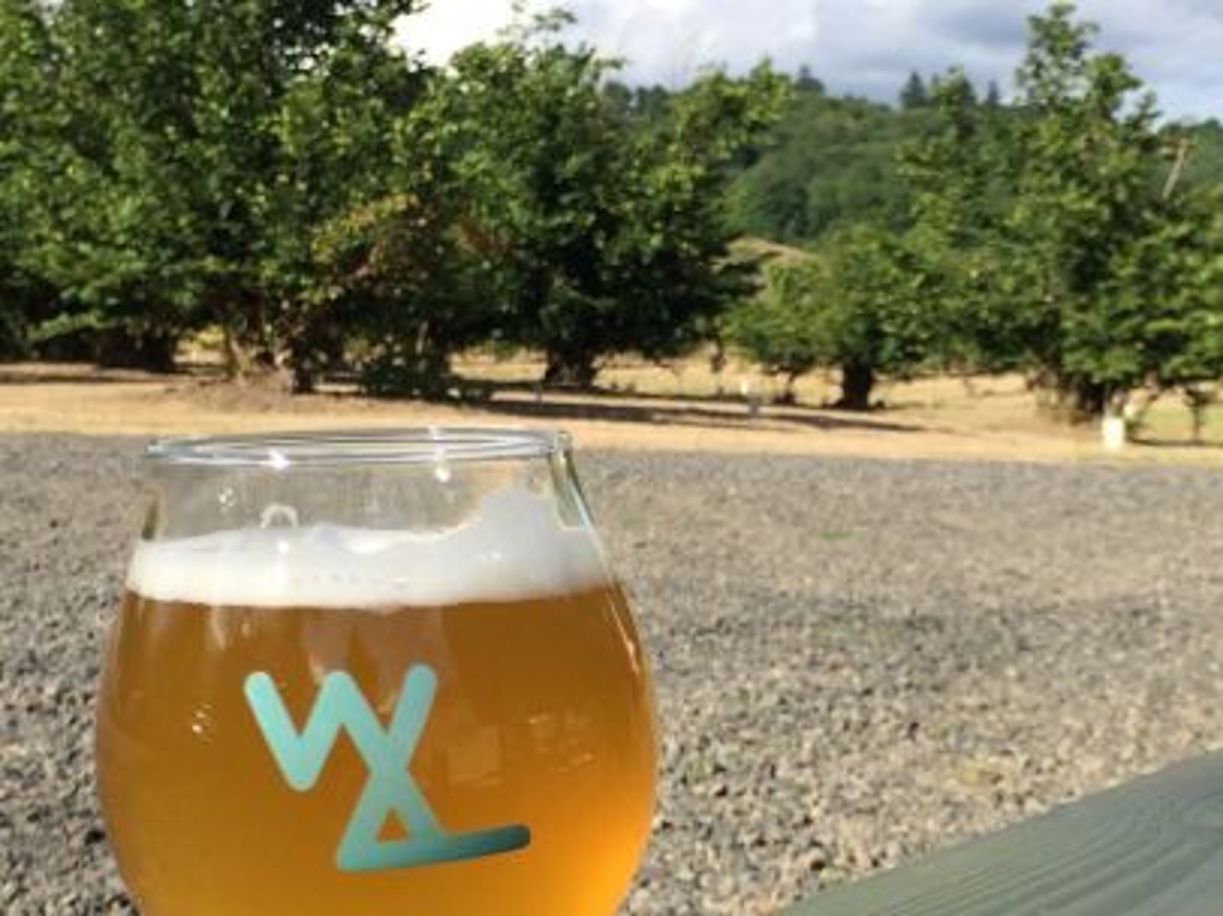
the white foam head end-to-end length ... 3.1 inches
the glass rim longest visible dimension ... 2.8 inches
